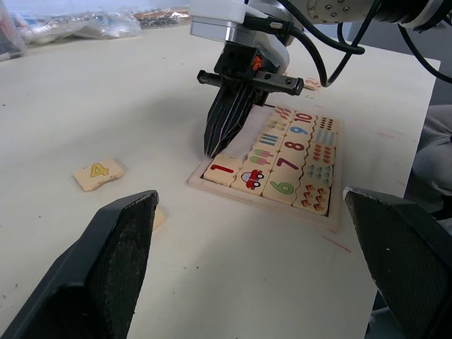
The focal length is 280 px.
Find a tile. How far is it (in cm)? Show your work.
Position in the image: (106, 171)
Edge pixels: (78, 183), (118, 165)
Span in the image = sqrt((118 - 78)^2 + (183 - 165)^2) = 44 px
Actual span ≈ 3.7 cm
Depth = focal length * actual span / span in the image = 280 * 3.7 / 44 = 23.5 cm
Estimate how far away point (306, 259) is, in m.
0.20
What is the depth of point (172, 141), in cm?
30.4
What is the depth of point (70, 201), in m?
0.22
